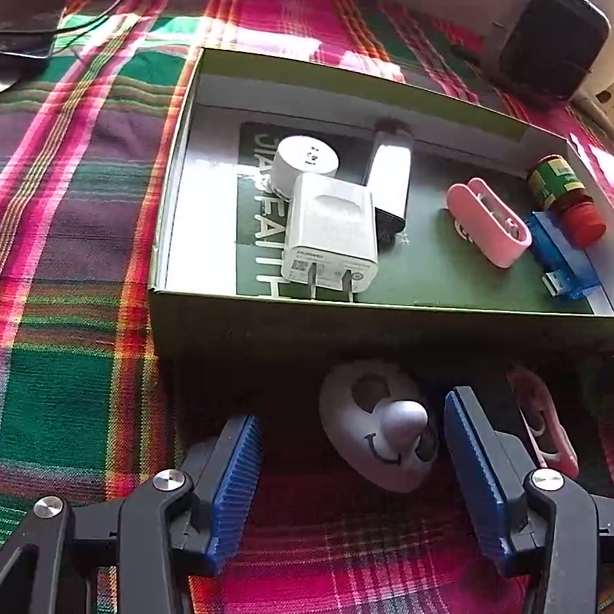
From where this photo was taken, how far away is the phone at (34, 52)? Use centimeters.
17.2 cm
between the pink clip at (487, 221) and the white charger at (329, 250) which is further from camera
The pink clip
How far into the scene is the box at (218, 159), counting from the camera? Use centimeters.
18.2 cm
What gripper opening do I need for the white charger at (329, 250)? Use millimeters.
33 mm
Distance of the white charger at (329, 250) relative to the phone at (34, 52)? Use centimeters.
22.5 cm
